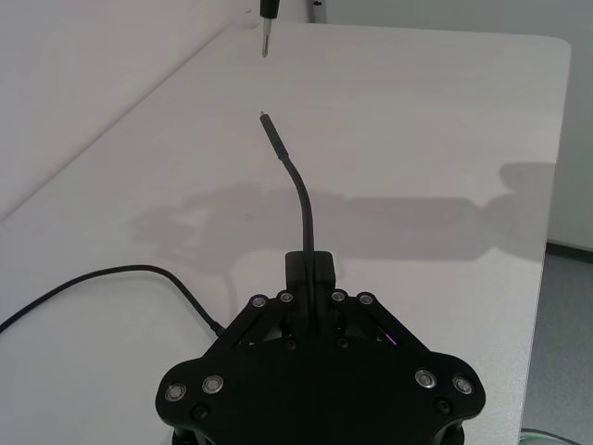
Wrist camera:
Between the spot at pixel [372, 156] and the spot at pixel [541, 358], the one closer to the camera is the spot at pixel [372, 156].
In camera coordinates, the spot at pixel [154, 261] has a depth of thirteen inches.
The spot at pixel [521, 275] and the spot at pixel [193, 381] are ten inches apart.
